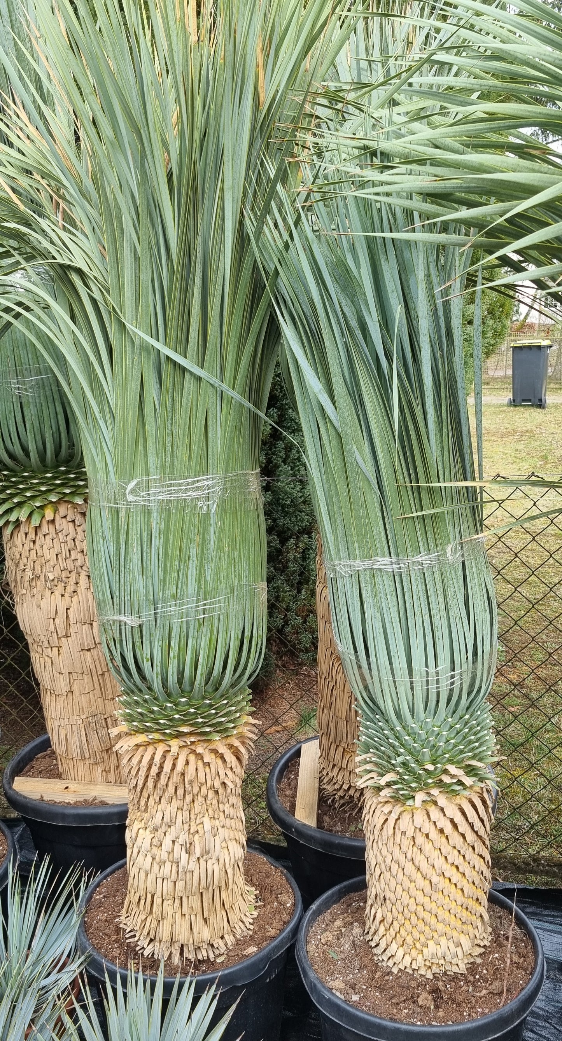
Distance from camera to the distant bush seen at (287, 529): does it exceed 2 m? Yes or no? -> yes
Looking at this photo, is the point at (154, 483) or the black plastic pot seen at (313, 843) farther from where the picture was taken? Reply in plain English. -> Of the pair the point at (154, 483) and the black plastic pot seen at (313, 843), the one farther out is the black plastic pot seen at (313, 843).
I want the depth gap: how far behind the yucca plant seen at (398, 522) is the wooden plank seen at (70, 790)? Round it. Reply in plain English. -> The difference in camera distance, the wooden plank seen at (70, 790) minus the yucca plant seen at (398, 522), is 0.7 m.
